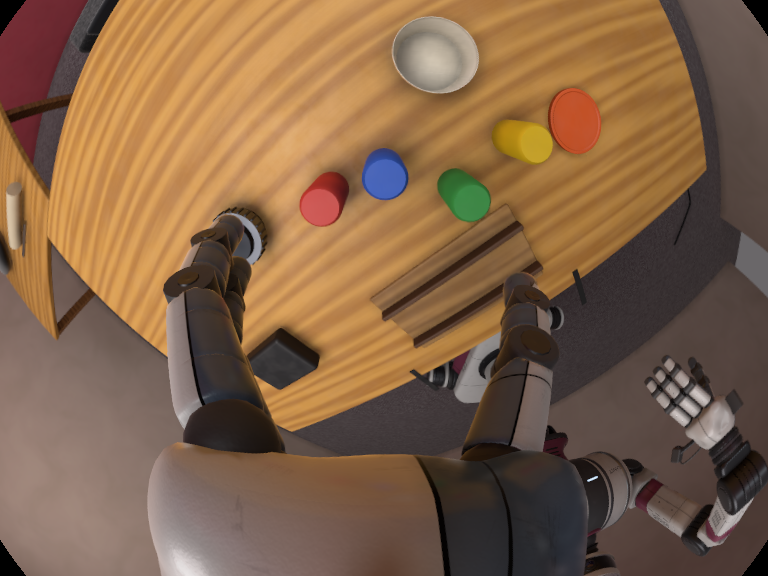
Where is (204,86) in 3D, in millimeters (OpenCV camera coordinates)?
(-276, -310, 282)

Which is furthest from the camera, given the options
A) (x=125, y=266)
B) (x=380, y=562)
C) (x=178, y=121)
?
(x=125, y=266)

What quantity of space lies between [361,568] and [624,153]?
62.6 centimetres

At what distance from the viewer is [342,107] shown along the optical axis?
328 mm

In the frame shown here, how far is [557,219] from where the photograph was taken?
16.78 inches

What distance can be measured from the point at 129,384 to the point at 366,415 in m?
1.98

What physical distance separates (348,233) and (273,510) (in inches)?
17.22

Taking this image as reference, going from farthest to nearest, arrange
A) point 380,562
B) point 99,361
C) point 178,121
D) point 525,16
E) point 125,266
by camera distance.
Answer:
1. point 99,361
2. point 125,266
3. point 178,121
4. point 525,16
5. point 380,562

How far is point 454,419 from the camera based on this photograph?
7.436ft

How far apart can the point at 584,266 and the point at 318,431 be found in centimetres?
258.7

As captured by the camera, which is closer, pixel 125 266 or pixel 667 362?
pixel 667 362

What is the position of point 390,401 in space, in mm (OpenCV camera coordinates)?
(51, 884, 2035)

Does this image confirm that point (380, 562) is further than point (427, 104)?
No

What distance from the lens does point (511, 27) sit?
0.24 meters

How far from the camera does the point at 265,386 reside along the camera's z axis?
27.26 inches

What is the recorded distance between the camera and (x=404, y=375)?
2.165 feet

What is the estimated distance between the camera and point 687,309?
1.60m

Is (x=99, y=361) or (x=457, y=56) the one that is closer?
(x=457, y=56)

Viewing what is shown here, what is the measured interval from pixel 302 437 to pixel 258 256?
8.746ft

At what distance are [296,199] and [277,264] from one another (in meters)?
0.13

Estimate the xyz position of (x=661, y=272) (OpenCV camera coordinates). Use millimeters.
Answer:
(2160, -121, 1378)

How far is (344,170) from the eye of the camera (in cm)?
38.3

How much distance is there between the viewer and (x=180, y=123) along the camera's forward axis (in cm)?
30.9
